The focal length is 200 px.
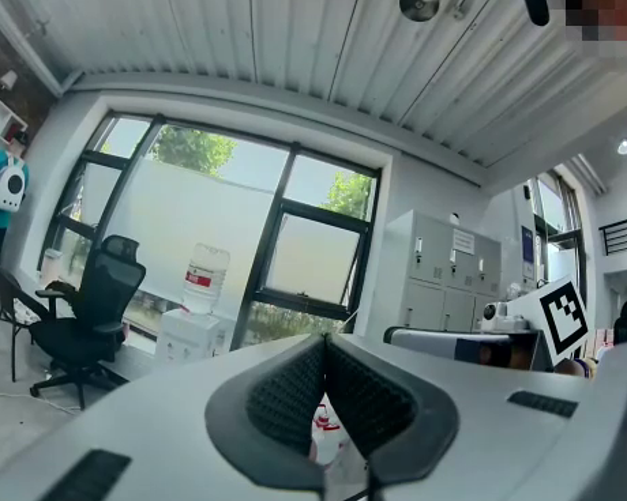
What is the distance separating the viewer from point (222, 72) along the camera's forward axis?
5.565 feet

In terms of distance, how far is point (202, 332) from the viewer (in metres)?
1.193

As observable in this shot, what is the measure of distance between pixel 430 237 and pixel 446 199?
1078 mm

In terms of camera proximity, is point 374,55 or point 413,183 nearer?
point 374,55

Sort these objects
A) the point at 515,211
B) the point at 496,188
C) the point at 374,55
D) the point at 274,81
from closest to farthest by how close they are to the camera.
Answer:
the point at 374,55
the point at 274,81
the point at 496,188
the point at 515,211

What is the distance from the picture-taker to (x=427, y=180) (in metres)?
2.032

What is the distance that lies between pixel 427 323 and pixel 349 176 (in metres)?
1.769

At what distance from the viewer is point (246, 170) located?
7.115ft

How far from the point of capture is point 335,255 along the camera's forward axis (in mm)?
2136

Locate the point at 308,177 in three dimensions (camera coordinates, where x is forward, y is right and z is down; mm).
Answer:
(2237, -59, -824)

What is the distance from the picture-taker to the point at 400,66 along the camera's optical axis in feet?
4.211

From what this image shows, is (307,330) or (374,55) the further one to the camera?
(307,330)

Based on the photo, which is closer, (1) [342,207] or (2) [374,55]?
(2) [374,55]

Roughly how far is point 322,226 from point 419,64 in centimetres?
178.3

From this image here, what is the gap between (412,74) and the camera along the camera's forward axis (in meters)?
1.321

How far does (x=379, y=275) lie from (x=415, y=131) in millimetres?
1690

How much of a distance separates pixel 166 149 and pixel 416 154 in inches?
118.03

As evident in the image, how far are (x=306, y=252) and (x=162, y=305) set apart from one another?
5.320 feet

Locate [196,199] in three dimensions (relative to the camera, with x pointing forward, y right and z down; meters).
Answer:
(2.065, -1.281, -0.543)

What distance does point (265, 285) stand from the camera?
2002mm

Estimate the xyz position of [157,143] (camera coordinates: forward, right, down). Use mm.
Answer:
(2102, -2018, -1325)

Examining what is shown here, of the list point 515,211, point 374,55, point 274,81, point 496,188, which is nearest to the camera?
point 374,55

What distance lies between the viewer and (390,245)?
159.4cm
